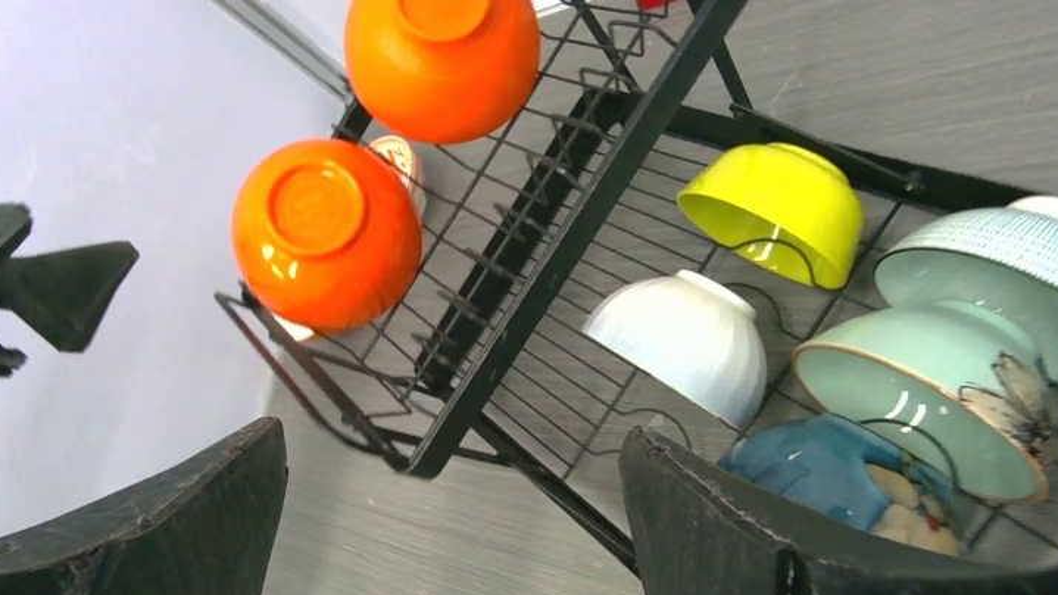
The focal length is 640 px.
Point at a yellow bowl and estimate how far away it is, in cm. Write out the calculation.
Position in the image: (773, 198)
Endpoints: (705, 169), (857, 245)
Span in pixels = √((857 - 705)² + (245 - 169)²) = 170 px
True span ≈ 9.4 cm
Depth = focal length × true span / span in pixels = 640 × 9.4 / 170 = 35.4 cm
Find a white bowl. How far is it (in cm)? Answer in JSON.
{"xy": [1002, 258], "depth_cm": 27.1}
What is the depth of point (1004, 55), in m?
0.399
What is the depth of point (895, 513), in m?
0.270
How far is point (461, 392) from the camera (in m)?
0.273
